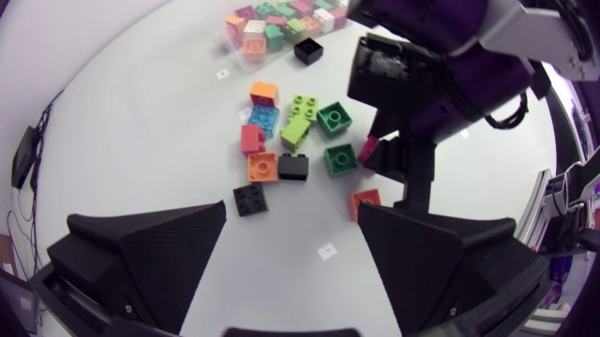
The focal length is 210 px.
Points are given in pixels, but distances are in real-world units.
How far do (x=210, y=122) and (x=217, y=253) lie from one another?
17.0 centimetres

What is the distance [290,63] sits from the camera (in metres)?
0.299

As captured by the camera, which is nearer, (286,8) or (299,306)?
(299,306)

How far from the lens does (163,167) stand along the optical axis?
255 mm

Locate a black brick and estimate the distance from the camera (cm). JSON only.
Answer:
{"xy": [250, 198], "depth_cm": 22.2}

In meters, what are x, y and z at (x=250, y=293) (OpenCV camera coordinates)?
(-0.047, 0.164, 0.205)

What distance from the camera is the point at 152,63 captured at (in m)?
0.320

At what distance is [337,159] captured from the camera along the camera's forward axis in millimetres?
238

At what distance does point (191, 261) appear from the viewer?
68 millimetres

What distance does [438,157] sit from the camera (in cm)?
24.8

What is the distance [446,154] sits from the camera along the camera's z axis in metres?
0.249

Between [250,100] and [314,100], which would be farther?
[250,100]

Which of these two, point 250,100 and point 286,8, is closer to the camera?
point 286,8

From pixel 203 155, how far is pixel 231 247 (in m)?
0.120

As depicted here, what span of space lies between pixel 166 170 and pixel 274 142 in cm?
15.4

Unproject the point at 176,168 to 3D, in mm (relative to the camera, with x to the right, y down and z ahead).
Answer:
(-153, 20, 254)

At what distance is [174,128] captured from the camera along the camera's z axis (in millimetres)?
272

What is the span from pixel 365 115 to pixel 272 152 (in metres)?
0.134
